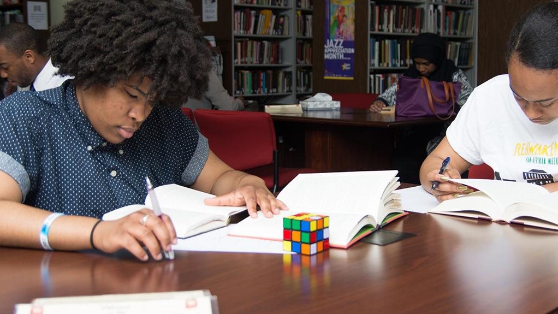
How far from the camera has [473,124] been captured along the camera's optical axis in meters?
1.81

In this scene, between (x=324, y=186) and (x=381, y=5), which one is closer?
(x=324, y=186)

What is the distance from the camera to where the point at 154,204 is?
0.96 metres

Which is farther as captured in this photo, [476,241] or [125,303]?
[476,241]

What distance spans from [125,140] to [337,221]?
23.8 inches

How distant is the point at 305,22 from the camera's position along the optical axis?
774 centimetres

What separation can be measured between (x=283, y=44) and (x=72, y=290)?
7091 millimetres

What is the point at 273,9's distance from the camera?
752cm

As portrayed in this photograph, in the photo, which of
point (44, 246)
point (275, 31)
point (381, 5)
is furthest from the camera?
point (275, 31)

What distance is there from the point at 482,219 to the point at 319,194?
14.9 inches

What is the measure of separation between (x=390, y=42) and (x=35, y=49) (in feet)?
12.9

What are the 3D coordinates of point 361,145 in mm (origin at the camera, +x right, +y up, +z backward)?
(575, 79, -4087)

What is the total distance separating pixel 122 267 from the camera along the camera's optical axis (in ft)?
3.15

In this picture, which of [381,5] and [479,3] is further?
[381,5]

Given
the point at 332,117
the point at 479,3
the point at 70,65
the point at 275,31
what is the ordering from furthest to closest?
the point at 275,31 → the point at 479,3 → the point at 332,117 → the point at 70,65

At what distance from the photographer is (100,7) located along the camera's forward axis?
1.27 m

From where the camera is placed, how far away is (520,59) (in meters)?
1.42

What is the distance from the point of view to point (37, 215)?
1.08m

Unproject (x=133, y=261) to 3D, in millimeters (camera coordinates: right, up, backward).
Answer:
(-241, -174, -996)

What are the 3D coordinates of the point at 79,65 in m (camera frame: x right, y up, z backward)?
(-0.41, 0.19, -1.26)

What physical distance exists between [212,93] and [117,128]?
2977 mm

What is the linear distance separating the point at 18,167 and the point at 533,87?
1.17 m

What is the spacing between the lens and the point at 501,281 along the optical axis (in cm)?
89
